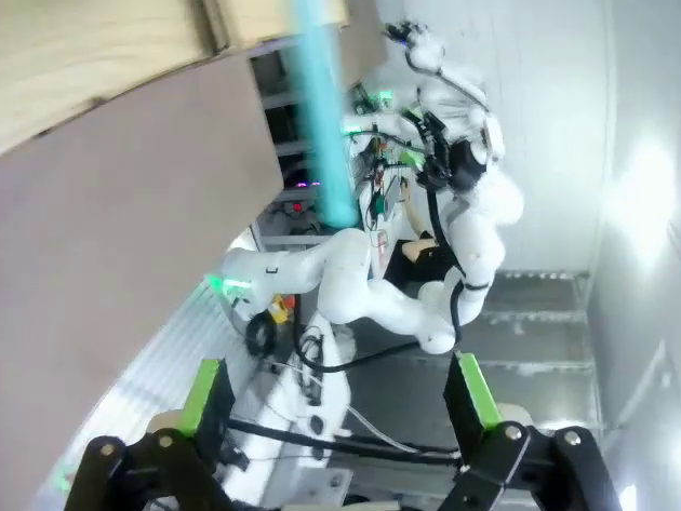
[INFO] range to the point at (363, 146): 2.052 m.
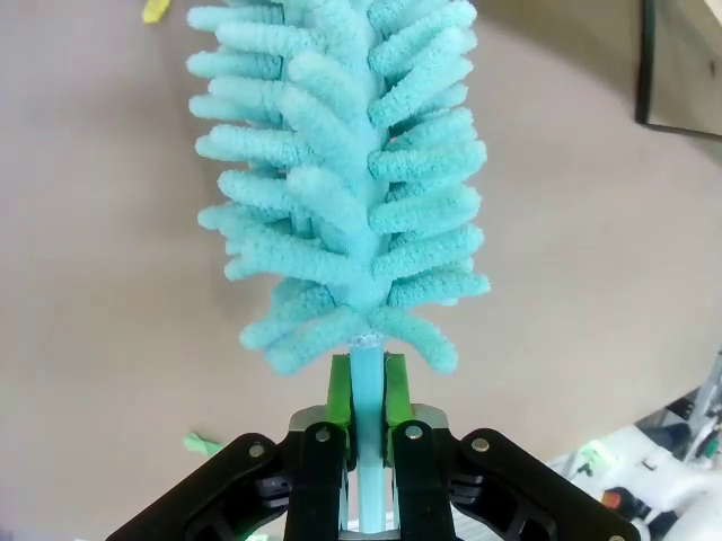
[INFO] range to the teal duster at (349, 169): 0.089 m.
